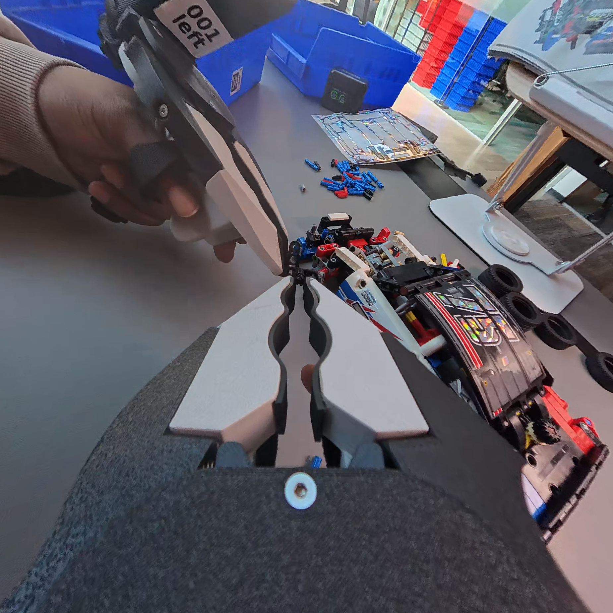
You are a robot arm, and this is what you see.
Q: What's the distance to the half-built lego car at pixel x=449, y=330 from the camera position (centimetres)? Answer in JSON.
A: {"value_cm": 16.7}
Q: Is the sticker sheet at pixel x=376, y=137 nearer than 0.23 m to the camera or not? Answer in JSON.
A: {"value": false}
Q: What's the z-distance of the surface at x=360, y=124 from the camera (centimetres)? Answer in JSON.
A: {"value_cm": 48.8}
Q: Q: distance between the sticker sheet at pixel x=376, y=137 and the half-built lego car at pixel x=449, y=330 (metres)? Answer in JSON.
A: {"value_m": 0.435}
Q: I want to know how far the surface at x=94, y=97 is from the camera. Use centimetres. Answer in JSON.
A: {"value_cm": 15.1}
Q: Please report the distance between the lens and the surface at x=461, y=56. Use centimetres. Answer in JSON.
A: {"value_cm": 371.9}
